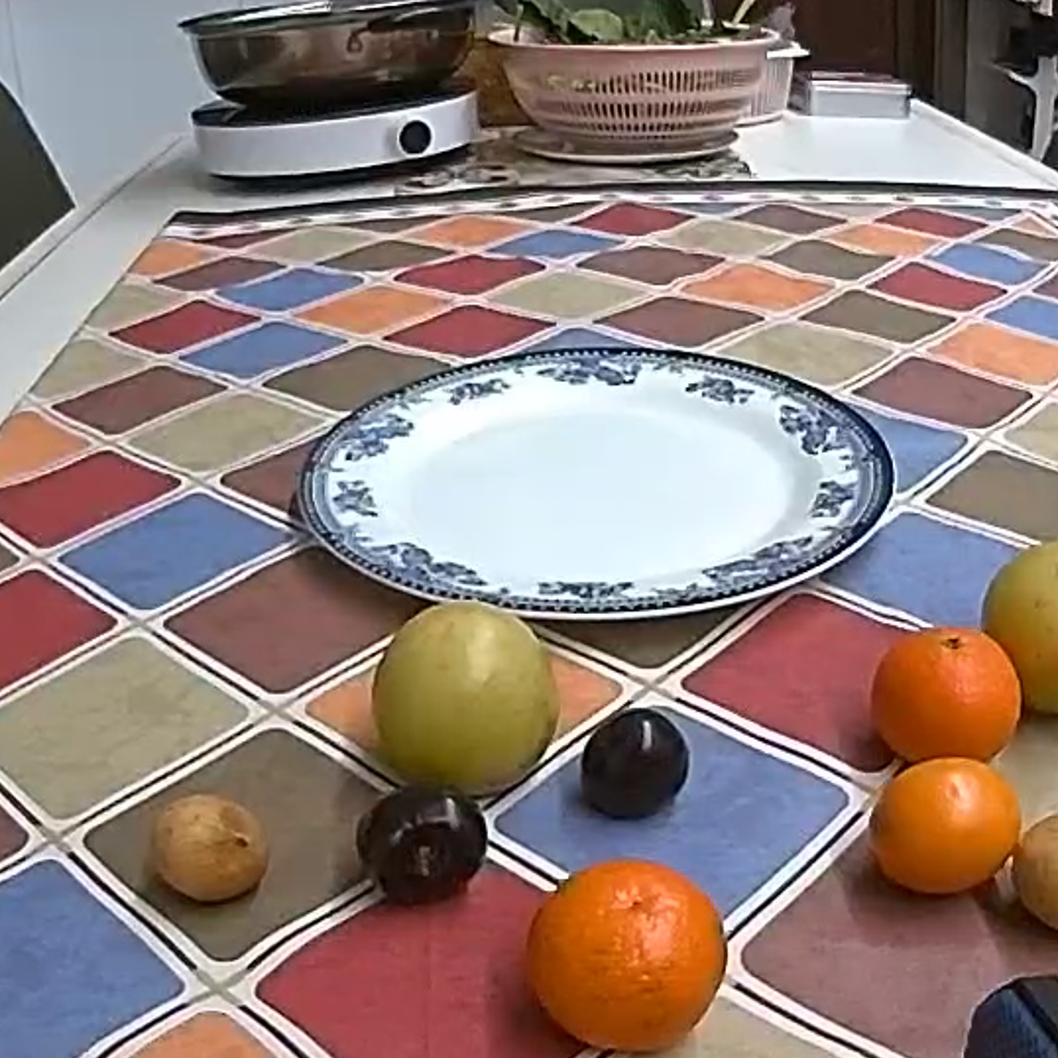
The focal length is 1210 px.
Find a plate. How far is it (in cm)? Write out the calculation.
Pixel: (596, 482)
Edges: (299, 481), (891, 481)
Span in the image = 891 − 299 = 592 px
Physical span ≈ 21.6 cm
Distance = focal length × physical span ÷ span in the image = 1210 × 21.6 ÷ 592 = 44.1 cm
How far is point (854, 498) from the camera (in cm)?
40.8
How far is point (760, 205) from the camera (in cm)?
80.5
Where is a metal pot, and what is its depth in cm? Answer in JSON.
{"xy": [366, 46], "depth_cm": 86.7}
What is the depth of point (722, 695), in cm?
34.1
